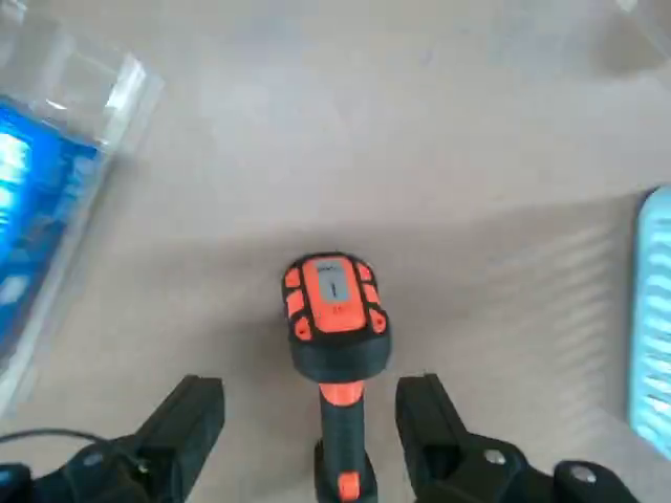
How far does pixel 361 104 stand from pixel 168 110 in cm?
14.4

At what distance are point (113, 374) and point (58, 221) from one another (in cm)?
13.3

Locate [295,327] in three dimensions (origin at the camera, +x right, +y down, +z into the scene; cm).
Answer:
(-2.9, 4.7, 26.8)

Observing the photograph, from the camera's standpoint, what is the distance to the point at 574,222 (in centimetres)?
36.2

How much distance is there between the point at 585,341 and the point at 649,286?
0.241 feet

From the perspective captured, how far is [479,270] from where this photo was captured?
35.6cm

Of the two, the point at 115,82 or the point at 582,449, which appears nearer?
the point at 115,82

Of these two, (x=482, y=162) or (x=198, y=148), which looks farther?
(x=482, y=162)

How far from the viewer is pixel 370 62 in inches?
12.25

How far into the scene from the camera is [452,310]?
359 millimetres

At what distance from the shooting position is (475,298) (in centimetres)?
36.0

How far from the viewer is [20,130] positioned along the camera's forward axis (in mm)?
209

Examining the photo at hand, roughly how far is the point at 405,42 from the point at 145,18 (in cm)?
19.0

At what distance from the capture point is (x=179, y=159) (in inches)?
11.88

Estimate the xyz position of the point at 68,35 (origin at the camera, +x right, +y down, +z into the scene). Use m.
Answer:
(-0.186, -0.152, 0.276)

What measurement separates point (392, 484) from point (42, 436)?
30.3 cm

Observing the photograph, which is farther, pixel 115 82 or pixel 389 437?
pixel 389 437

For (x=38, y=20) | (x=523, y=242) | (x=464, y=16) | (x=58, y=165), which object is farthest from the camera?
(x=523, y=242)

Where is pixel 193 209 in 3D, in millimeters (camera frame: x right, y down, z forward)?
(-111, -36, 309)

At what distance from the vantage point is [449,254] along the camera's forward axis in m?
0.349

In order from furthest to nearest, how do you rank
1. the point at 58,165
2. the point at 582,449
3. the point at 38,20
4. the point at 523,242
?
the point at 582,449, the point at 523,242, the point at 38,20, the point at 58,165

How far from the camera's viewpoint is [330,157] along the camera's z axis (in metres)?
0.319
